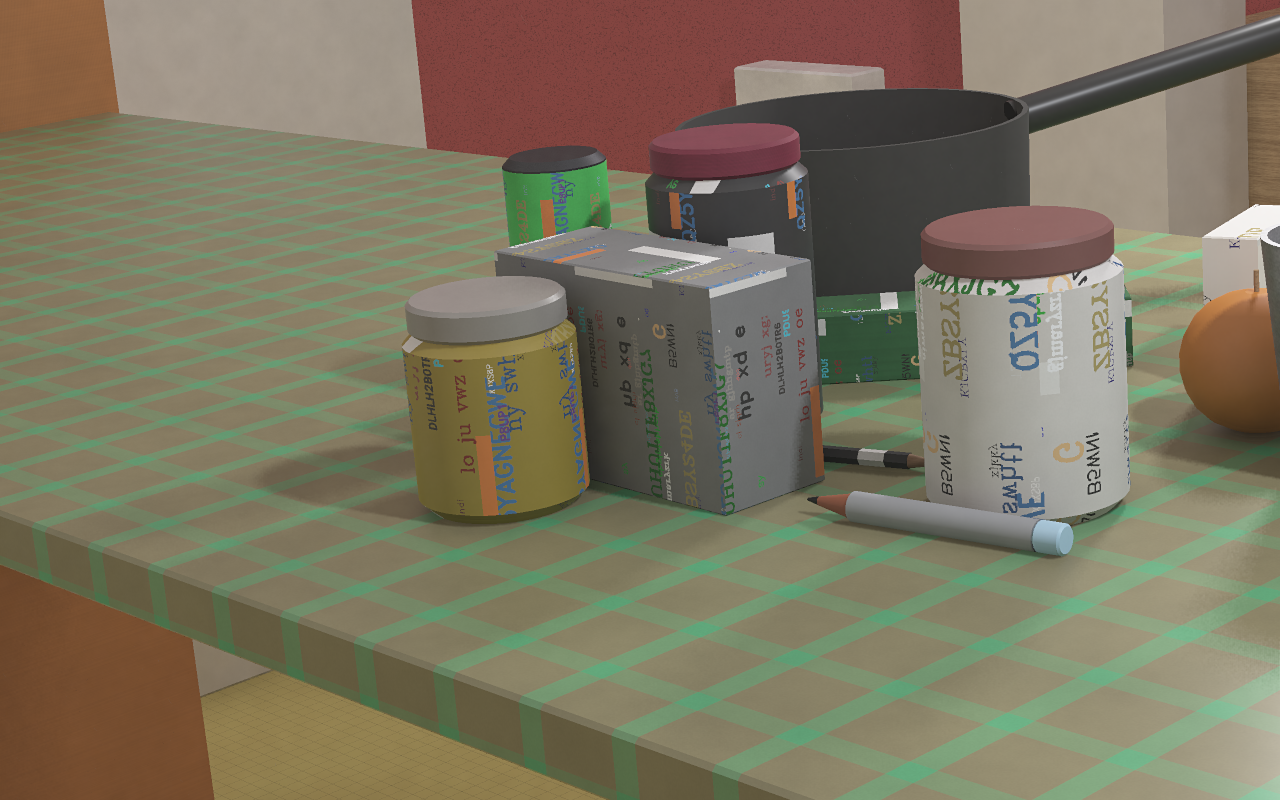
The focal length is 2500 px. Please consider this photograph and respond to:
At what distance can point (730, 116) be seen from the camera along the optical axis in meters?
1.489

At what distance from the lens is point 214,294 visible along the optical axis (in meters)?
1.646

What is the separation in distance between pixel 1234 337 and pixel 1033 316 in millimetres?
151

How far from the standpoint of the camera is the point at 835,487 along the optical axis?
1.141 meters

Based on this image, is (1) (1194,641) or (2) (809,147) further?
(2) (809,147)

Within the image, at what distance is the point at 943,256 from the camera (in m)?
1.047

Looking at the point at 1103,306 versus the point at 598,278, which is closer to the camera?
the point at 1103,306

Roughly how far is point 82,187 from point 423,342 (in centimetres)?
105.0

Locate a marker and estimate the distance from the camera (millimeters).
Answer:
(951, 521), 1052 millimeters

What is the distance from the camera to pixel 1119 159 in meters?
3.480

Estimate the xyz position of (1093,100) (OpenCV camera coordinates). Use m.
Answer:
(0.260, -0.172, 1.435)

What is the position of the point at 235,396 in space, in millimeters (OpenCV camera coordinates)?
(-224, -2, 1387)

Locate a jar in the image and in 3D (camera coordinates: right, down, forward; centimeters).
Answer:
(1023,363), at (15.9, -1.5, 103.7)

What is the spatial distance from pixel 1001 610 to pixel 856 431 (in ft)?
0.855

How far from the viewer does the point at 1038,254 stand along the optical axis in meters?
1.028

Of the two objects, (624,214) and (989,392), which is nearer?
(989,392)

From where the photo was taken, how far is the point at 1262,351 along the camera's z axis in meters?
1.131

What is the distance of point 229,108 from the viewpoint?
2.952 m

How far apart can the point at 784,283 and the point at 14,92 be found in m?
1.506
